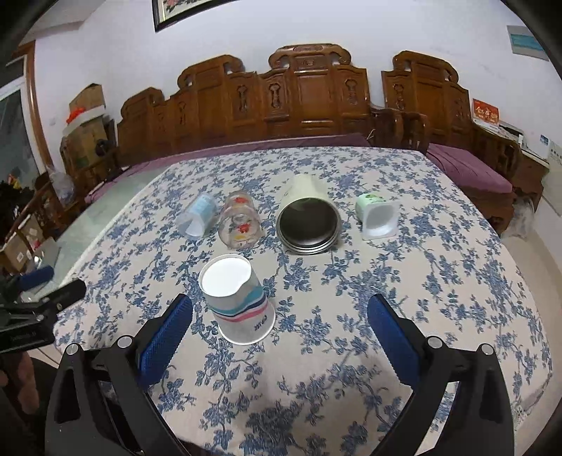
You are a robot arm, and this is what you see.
Could you check if the spot at pixel (288, 133) is closer to the camera than 120 inches? Write 1 for yes and 0 for no.
Answer: 1
How far does the spot at pixel (296, 163) lie from the point of view of this shot?
Answer: around 23.7 inches
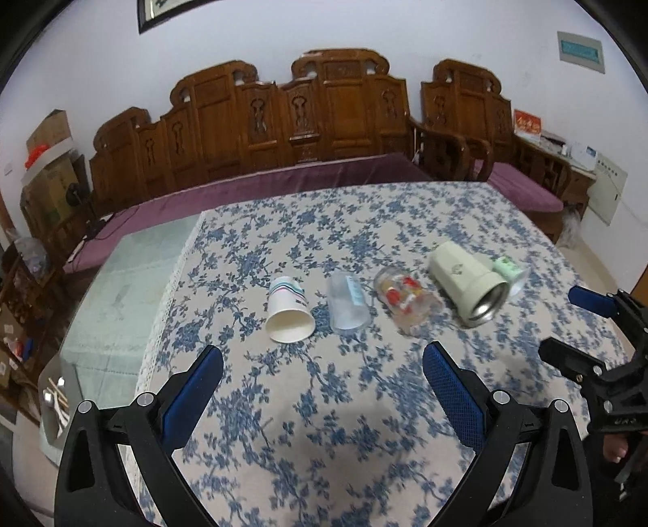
Could you check if the spot at pixel (328, 368) is closer to the camera than 30 inches? Write 1 for yes and 0 for no.
Answer: 1
How far does the spot at pixel (277, 97) lie from the point of view of this shot?
Answer: around 41.3 inches
